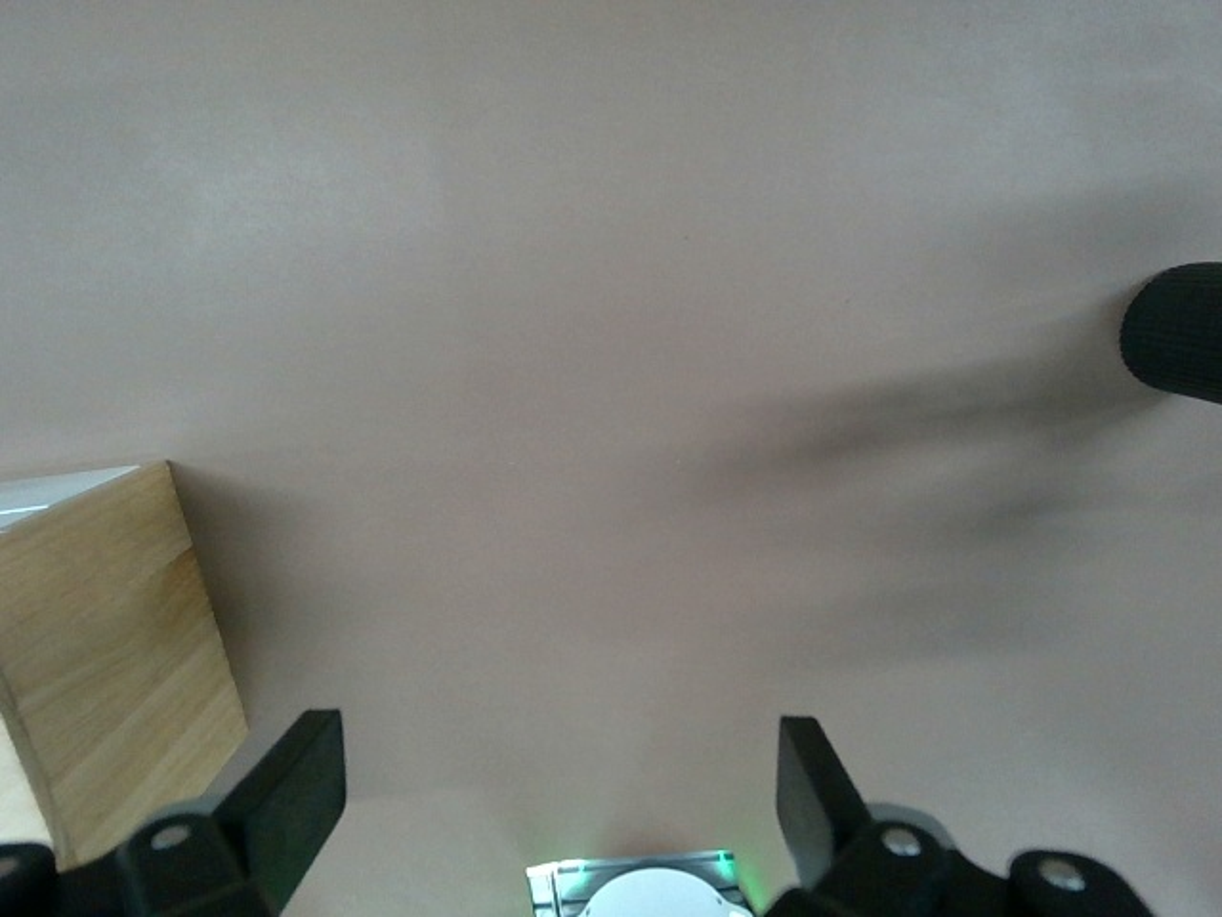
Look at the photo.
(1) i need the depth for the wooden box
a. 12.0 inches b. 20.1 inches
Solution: b. 20.1 inches
